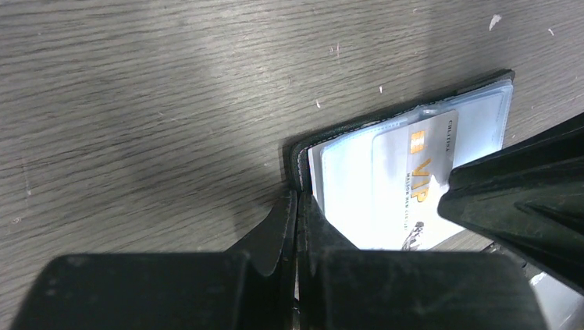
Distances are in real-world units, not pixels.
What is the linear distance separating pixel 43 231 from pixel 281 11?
106mm

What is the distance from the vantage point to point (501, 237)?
152mm

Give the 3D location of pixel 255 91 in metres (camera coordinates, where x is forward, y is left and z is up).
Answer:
(0.124, 0.013, 0.027)

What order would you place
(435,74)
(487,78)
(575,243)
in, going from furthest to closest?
(487,78) → (435,74) → (575,243)

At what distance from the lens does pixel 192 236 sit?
135 mm

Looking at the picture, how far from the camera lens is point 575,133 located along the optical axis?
5.60 inches

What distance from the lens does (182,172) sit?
122mm

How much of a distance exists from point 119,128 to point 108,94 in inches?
0.44

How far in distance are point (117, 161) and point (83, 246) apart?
0.107ft

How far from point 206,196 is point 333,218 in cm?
6.3

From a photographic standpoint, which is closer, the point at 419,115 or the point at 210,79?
the point at 210,79

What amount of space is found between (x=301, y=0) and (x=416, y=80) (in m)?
0.07

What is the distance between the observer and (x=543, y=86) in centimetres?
23.1

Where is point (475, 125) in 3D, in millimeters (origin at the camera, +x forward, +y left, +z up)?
(190, -105, 22)

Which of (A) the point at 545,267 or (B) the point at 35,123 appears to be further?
(A) the point at 545,267

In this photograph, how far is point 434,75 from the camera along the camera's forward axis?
6.63 inches

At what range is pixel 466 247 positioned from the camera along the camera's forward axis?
266mm

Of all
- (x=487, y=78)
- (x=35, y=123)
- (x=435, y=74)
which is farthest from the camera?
(x=487, y=78)

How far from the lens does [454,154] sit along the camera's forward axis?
190mm

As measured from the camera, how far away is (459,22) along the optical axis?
0.16 meters

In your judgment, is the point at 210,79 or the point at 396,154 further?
the point at 396,154

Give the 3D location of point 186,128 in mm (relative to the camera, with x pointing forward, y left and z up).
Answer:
(117, 36, 13)

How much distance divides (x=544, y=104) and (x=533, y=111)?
0.51 inches
